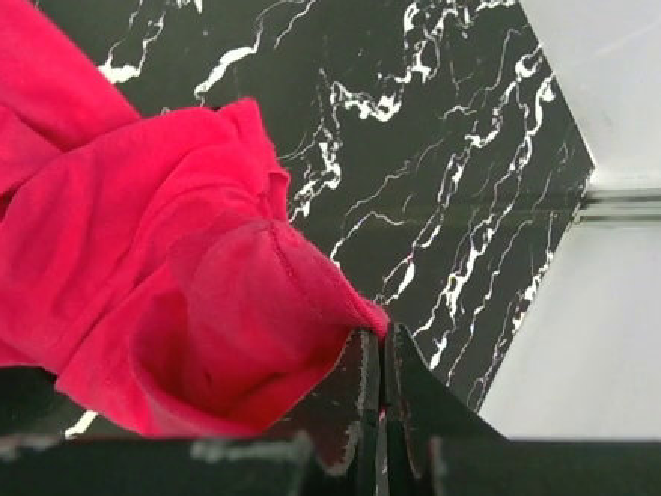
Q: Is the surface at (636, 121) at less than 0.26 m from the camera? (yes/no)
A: No.
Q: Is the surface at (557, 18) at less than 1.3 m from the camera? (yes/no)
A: Yes.
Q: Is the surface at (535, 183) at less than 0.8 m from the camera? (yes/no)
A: Yes.
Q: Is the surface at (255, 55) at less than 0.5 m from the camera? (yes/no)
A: Yes.
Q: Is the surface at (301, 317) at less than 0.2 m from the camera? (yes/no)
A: Yes.
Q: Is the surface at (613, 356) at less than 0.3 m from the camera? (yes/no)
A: No.
